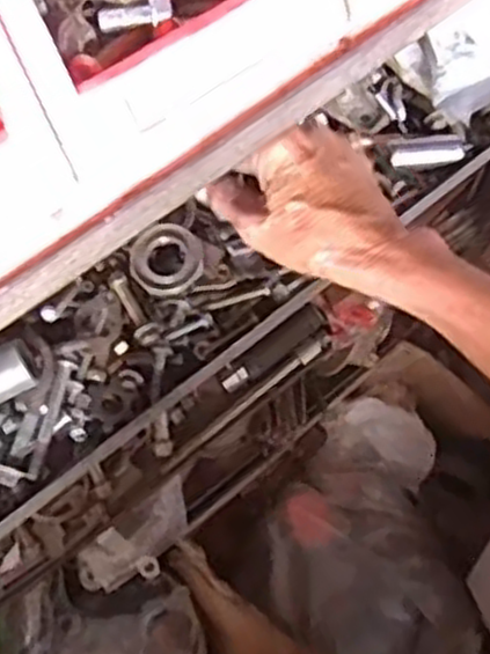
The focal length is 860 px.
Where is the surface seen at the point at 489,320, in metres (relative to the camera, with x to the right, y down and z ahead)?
(0.110, -0.004, 0.399)

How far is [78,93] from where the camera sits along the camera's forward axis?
239 mm

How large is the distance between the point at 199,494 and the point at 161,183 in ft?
2.52

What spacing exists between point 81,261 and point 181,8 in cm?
8.9

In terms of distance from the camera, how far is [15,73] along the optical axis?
0.23 metres

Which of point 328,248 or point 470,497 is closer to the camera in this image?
point 328,248

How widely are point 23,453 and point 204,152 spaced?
0.28 meters

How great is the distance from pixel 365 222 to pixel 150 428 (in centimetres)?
40.4

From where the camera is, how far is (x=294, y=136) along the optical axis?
440mm

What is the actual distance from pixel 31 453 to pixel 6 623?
0.46 meters

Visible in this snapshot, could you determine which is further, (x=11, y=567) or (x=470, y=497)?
(x=470, y=497)

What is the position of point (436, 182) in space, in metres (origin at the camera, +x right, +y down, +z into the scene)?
(0.134, -0.103, 0.608)

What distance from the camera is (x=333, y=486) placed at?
1140 mm

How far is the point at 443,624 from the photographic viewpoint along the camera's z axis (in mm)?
1122

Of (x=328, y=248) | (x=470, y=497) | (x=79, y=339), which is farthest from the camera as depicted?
(x=470, y=497)

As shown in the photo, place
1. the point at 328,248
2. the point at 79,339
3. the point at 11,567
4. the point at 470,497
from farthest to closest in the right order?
the point at 470,497
the point at 11,567
the point at 79,339
the point at 328,248

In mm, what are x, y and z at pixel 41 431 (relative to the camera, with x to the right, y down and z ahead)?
(-121, 60, 511)

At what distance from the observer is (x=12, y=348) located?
48.5 centimetres

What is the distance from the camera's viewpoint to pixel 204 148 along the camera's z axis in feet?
0.94

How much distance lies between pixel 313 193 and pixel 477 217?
0.48m

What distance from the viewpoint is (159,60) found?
0.818 ft

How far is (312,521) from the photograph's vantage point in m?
1.11
